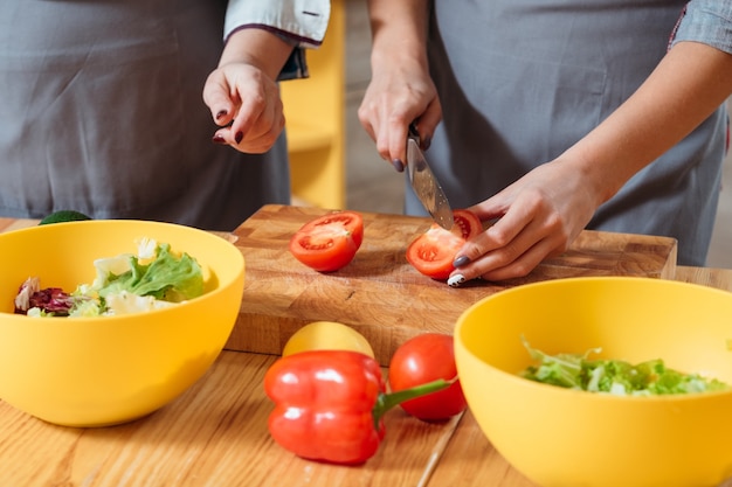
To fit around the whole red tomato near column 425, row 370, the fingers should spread 6 cm.
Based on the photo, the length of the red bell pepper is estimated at 12 cm.
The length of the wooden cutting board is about 39 cm.
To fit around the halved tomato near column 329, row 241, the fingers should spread 7 cm.
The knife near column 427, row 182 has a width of 2 cm.
